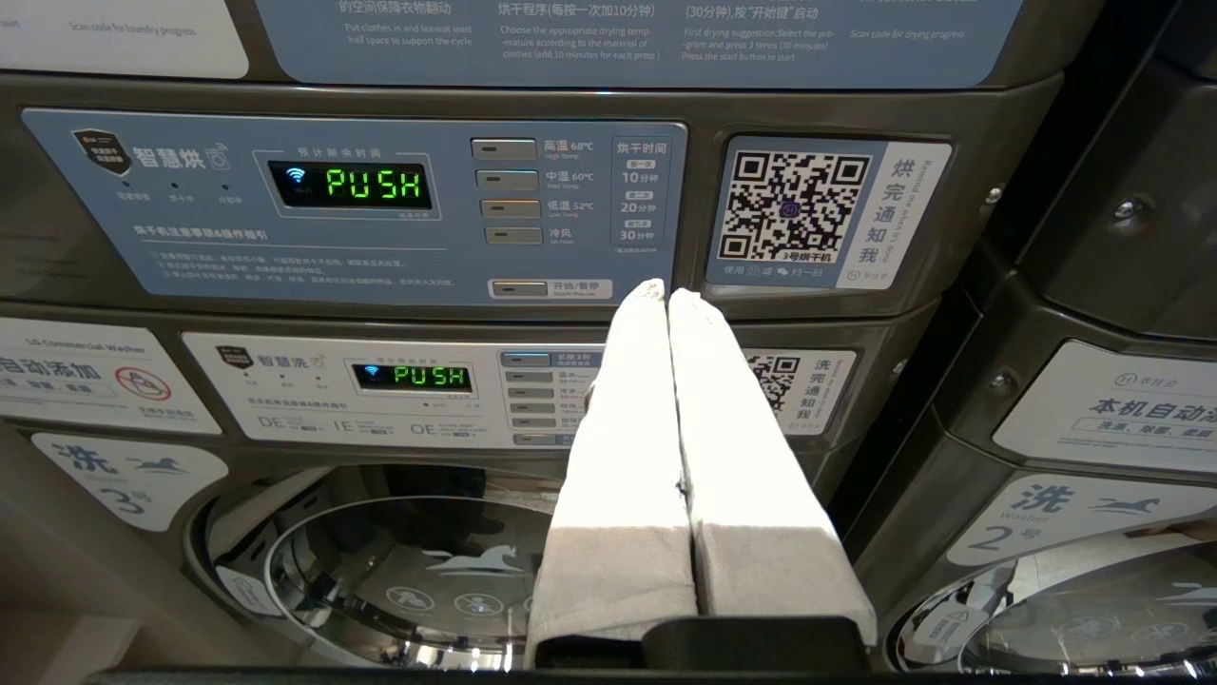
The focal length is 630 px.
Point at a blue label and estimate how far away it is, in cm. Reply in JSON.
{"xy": [695, 44], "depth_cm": 23.3}
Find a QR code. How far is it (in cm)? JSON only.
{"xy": [796, 188], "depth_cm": 28.7}
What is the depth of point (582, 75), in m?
0.24
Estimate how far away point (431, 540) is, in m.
0.59
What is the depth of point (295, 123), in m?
0.26
